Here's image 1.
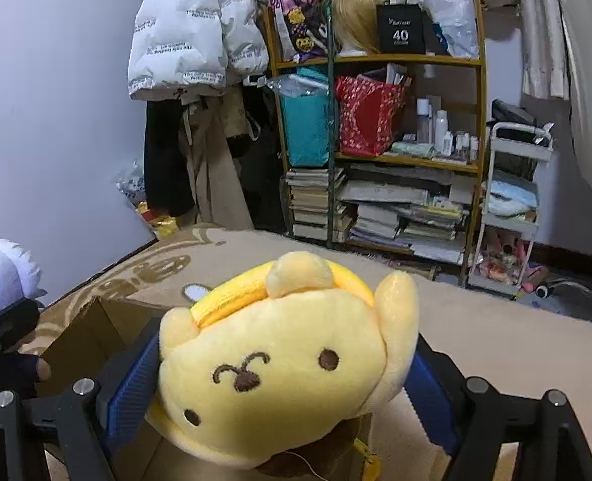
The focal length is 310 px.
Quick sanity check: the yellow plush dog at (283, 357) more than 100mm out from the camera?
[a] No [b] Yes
a
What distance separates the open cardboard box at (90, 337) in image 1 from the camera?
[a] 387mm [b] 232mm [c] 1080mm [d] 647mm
b
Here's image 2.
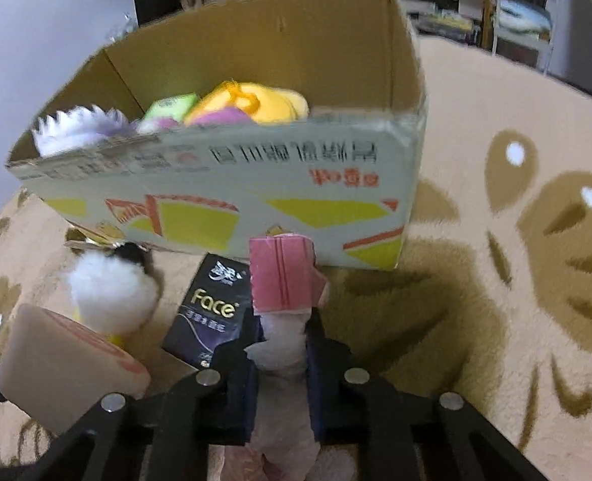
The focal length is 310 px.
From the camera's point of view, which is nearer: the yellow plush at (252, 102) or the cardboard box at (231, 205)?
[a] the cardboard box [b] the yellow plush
a
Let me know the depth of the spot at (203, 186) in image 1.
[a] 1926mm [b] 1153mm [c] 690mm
b
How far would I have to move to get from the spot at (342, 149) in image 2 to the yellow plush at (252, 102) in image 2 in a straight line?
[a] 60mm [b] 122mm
b
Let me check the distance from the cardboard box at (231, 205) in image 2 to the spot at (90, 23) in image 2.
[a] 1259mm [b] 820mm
a
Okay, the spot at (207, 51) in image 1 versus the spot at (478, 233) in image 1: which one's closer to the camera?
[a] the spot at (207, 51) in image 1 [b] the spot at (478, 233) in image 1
a
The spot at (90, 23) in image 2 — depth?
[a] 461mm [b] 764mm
b
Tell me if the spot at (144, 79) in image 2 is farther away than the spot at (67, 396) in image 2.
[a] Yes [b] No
a
